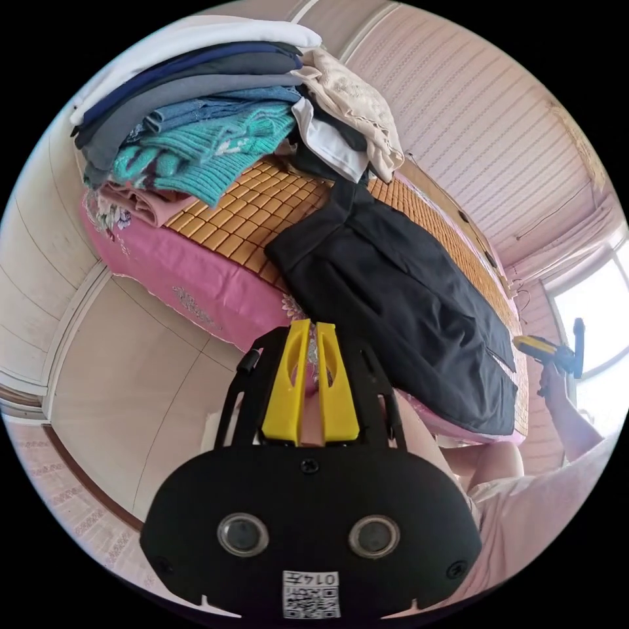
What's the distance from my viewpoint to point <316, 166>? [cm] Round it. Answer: Depth: 37 cm.
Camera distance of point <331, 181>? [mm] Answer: It's 427 mm away.
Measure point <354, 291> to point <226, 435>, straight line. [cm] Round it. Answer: approx 25 cm
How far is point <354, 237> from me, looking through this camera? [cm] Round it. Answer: The depth is 33 cm.
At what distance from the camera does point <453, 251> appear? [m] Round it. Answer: Roughly 0.65 m from the viewpoint.
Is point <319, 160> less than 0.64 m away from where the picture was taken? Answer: Yep.
